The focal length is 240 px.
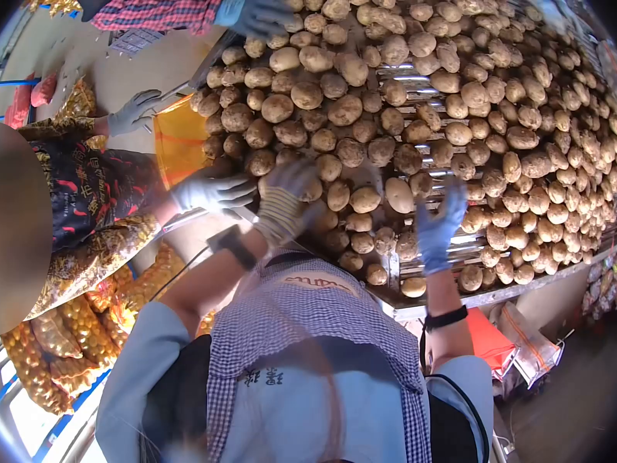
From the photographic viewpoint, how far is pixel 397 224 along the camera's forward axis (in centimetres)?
50.7

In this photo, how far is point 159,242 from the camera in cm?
141.7

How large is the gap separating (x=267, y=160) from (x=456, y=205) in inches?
14.57

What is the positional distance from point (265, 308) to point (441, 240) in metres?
0.312

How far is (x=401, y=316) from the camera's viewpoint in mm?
513

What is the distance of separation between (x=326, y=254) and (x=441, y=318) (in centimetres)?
27.7

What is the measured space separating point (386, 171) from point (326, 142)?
0.461 ft

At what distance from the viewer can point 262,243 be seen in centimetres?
38.9

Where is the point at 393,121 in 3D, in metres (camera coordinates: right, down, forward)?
(0.165, -0.212, 0.404)

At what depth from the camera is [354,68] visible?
369mm

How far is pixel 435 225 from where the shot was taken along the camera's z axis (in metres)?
0.359

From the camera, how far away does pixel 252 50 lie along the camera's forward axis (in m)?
0.398

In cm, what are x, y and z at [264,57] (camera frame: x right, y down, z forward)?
(-10.6, -42.6, 46.0)

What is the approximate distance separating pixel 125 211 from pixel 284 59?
1.877ft

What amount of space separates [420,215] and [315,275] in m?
0.207

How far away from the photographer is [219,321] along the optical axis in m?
0.216

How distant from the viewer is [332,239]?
50.3cm

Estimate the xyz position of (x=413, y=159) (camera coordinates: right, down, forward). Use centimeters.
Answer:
(20.1, -13.8, 40.9)
